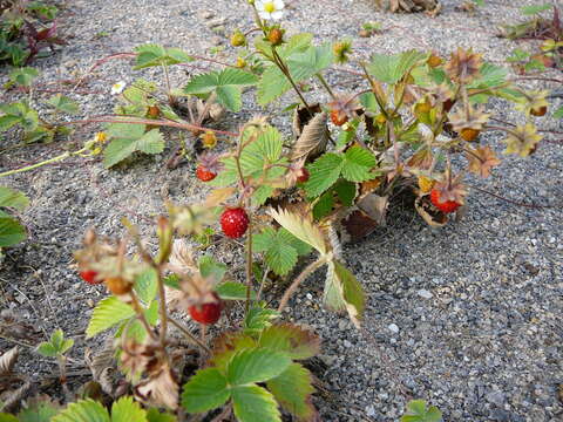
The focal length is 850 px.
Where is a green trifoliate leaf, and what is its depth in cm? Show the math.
Location: (222, 86)
Opposite edges: (185, 86), (253, 83)
Span in the image = √((253 − 185)² + (86 − 83)²) = 68 px
Physical span ≈ 4.1 cm
Distance = focal length × physical span / span in the image = 850 × 4.1 / 68 = 51.2 cm
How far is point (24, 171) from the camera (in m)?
0.53
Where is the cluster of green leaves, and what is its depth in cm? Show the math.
Location: (256, 163)
Opposite edges: (228, 185), (278, 131)
Span in the image = √((278 − 228)² + (185 − 131)²) = 74 px
Physical span ≈ 3.8 cm
Distance = focal length × physical span / span in the image = 850 × 3.8 / 74 = 43.6 cm
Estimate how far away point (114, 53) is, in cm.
66.2
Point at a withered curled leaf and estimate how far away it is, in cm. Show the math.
Location: (311, 138)
Opposite edges: (299, 158), (325, 113)
Span in the image = √((325 − 299)² + (158 − 113)²) = 52 px
Physical span ≈ 2.8 cm
Distance = focal length × physical span / span in the image = 850 × 2.8 / 52 = 45.8 cm
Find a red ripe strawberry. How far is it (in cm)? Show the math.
Location: (207, 311)
Opposite edges: (191, 318), (222, 306)
Span in the image = √((222 − 191)² + (318 − 306)²) = 33 px
Physical span ≈ 1.3 cm
Distance = focal length × physical span / span in the image = 850 × 1.3 / 33 = 33.5 cm
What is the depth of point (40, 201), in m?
0.51
